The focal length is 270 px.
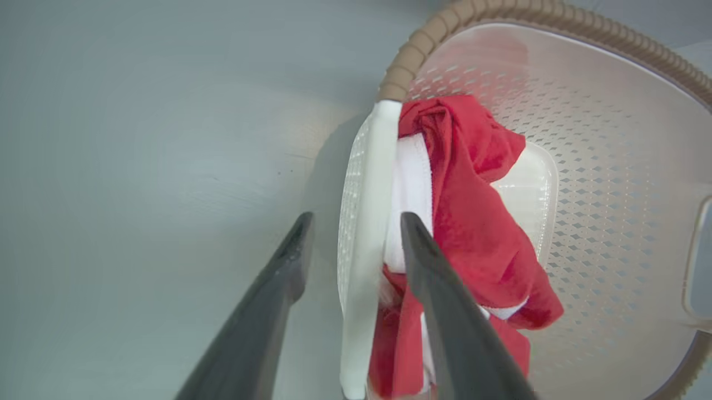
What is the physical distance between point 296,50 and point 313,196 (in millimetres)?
127

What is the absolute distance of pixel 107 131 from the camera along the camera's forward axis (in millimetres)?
196

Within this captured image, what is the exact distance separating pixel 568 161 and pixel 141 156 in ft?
1.252

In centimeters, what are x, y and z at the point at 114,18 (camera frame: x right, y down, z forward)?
(-18.0, -14.5, 18.8)

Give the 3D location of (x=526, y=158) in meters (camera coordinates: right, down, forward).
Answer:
(0.183, -0.059, 0.289)

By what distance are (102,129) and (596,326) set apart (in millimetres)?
449

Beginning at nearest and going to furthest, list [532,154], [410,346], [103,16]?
[410,346] → [103,16] → [532,154]

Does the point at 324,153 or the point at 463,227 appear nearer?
the point at 463,227

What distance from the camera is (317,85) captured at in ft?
0.778

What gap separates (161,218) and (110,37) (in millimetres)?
140

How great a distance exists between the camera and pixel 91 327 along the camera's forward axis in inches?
7.43

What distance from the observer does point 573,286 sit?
0.890 feet

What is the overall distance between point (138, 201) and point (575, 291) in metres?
0.406

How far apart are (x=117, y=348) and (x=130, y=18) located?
0.248 m

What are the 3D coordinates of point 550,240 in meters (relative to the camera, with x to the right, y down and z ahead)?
(0.215, 0.030, 0.297)

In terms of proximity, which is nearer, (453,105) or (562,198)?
(453,105)

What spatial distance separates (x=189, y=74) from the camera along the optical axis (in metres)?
0.209

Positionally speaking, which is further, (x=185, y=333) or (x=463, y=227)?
(x=185, y=333)

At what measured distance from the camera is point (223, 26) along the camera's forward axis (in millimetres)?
211

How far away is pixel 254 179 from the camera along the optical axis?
231 mm

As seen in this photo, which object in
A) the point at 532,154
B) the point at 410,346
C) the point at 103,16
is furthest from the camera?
the point at 532,154

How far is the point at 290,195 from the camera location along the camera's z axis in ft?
0.788

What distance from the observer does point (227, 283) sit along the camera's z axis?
222 mm
